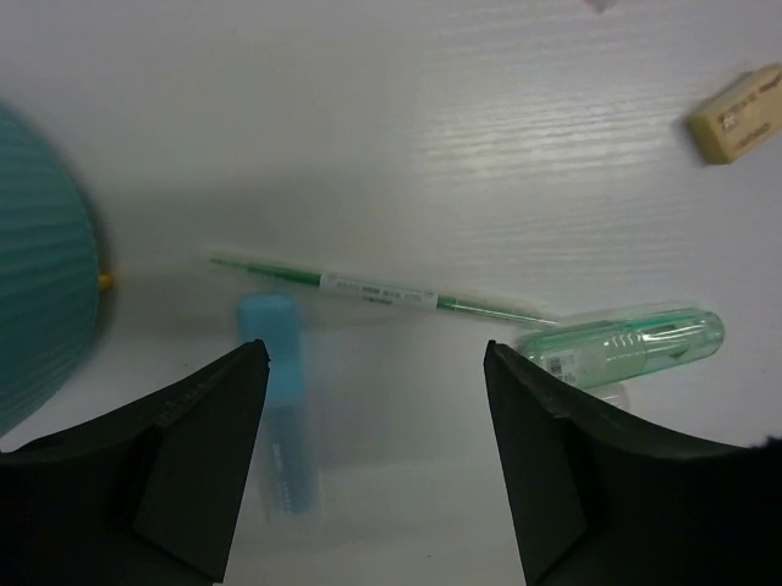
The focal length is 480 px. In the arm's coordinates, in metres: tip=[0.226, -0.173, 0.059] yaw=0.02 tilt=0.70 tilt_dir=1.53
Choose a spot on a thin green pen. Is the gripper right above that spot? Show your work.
Thin green pen: at (357, 287)
Where the gripper would land: (372, 315)
Offset right in the picture ≈ -0.006 m
Offset up in the picture ≈ 0.012 m
Picture right, in the arm's axes = (cos(yaw), sin(yaw)) = (cos(0.02), sin(0.02)) = (1.000, 0.020)
Picture up, in the arm's axes = (-sin(yaw), cos(yaw)) = (-0.020, 1.000)
Move = offset right × picture right + offset up × picture up = -0.006 × (1.000, 0.020) + 0.012 × (-0.020, 1.000) = (-0.006, 0.012) m
Goal = tip + move = (0.226, -0.173) + (-0.006, 0.012) = (0.220, -0.161) m
Length of the move = √((-0.006)² + 0.012²) = 0.013 m
Lined up (within 0.02 m)? 0.013 < 0.02, so yes
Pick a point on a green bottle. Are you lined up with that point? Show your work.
Green bottle: at (609, 347)
Where the gripper would land: (372, 315)
Offset right in the picture ≈ 0.100 m
Offset up in the picture ≈ -0.014 m
Picture right, in the arm's axes = (cos(yaw), sin(yaw)) = (cos(0.02), sin(0.02)) = (1.000, 0.020)
Picture up, in the arm's axes = (-sin(yaw), cos(yaw)) = (-0.020, 1.000)
Move = offset right × picture right + offset up × picture up = 0.100 × (1.000, 0.020) + (-0.014) × (-0.020, 1.000) = (0.100, -0.012) m
Goal = tip + move = (0.226, -0.173) + (0.100, -0.012) = (0.326, -0.185) m
Length of the move = √(0.100² + (-0.012)²) = 0.101 m
Lined up (within 0.02 m)? 0.101 ≥ 0.02, so no
